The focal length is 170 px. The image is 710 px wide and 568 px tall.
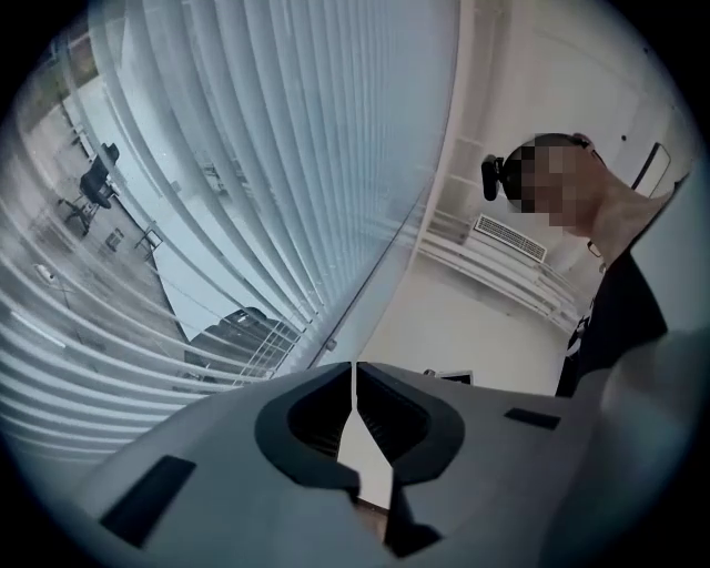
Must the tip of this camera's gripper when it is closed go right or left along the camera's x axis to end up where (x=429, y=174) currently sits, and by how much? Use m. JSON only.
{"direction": "right", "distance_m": 0.347}

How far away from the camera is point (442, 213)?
5.493 feet

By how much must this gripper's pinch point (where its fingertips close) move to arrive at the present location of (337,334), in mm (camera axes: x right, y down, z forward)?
(-60, 93, 358)

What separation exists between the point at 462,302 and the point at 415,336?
2.080 ft

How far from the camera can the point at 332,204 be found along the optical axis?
0.704ft

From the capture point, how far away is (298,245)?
7.77 inches

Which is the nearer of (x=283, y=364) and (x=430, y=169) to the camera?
(x=283, y=364)

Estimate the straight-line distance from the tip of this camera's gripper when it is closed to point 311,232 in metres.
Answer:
0.17

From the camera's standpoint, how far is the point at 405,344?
52.89 inches

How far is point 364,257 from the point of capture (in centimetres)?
40.7

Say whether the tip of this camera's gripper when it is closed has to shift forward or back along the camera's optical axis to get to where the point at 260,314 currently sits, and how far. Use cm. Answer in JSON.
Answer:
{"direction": "forward", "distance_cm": 7.7}

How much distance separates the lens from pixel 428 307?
1508 mm

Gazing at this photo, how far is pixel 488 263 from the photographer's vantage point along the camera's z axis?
1.41 m

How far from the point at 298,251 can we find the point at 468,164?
1.89m

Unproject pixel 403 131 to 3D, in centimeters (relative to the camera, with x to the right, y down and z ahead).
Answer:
(10.3, -33.3, 28.4)

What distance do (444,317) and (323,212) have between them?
5.155ft

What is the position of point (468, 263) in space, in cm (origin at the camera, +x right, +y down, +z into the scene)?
(115.3, -20.9, 152.3)

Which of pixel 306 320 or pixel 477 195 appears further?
pixel 477 195

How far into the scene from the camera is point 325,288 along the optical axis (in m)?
0.30

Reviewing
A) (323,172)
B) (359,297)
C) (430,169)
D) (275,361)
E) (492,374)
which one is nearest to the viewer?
(323,172)

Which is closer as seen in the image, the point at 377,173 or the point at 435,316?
the point at 377,173

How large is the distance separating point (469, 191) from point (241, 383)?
6.807 feet

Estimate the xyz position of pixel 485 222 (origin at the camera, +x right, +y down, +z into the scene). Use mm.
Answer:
(1184, -564, 1262)

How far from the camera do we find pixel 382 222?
413 mm

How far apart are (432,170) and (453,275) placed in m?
1.29

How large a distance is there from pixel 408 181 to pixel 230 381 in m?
0.63

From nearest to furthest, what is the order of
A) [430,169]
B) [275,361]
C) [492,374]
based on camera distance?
1. [275,361]
2. [430,169]
3. [492,374]
